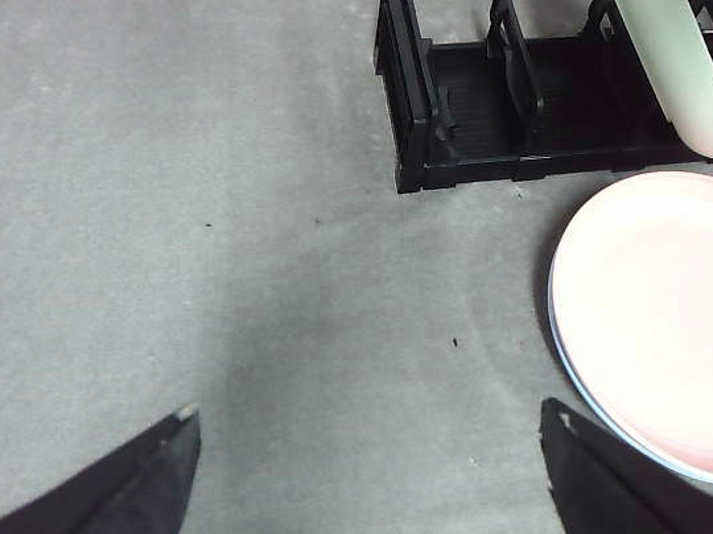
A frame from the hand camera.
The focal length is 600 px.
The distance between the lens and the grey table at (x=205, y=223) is 40.2 centimeters.
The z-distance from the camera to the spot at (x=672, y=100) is 33.4 centimeters.
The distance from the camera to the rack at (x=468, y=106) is 44.5 centimeters.
